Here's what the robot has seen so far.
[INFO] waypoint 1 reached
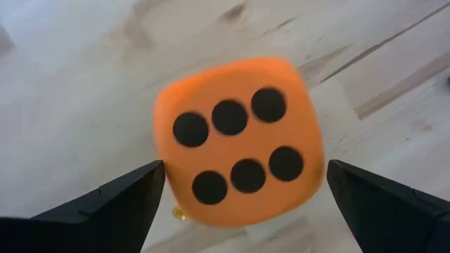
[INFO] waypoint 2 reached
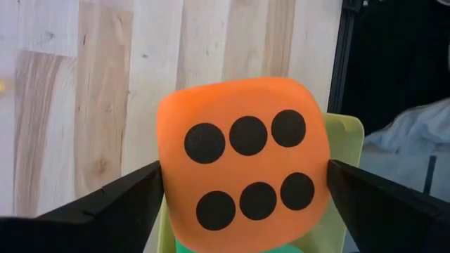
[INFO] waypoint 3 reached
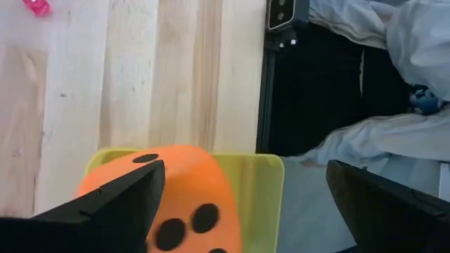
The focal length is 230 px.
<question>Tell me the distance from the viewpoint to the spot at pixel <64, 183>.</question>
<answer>20.8 cm or so.</answer>
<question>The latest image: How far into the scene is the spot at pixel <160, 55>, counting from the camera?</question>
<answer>Depth: 24.3 cm.</answer>
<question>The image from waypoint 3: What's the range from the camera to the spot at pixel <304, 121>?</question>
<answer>About 60.9 cm.</answer>
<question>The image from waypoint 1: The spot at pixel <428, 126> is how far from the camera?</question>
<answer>The spot at pixel <428, 126> sits about 18.7 cm away.</answer>
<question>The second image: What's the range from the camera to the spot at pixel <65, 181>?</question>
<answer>I'd say 20.7 cm.</answer>
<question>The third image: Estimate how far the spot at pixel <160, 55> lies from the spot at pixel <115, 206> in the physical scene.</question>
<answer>Somewhere around 20.7 cm.</answer>
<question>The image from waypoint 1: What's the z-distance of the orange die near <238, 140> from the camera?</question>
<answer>Its depth is about 10.5 cm.</answer>
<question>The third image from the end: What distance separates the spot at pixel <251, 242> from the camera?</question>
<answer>Looks like 19.3 cm.</answer>
